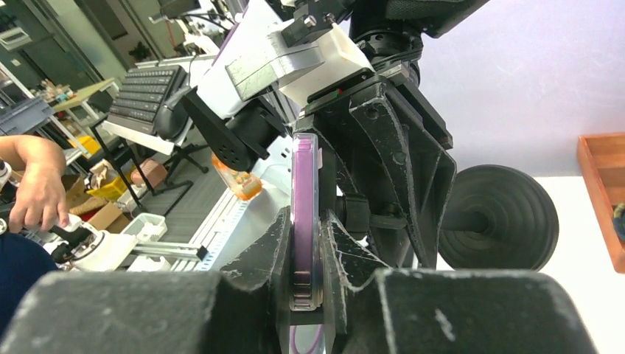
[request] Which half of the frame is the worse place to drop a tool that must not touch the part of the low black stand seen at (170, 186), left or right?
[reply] left
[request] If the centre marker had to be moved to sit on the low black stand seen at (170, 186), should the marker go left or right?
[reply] left
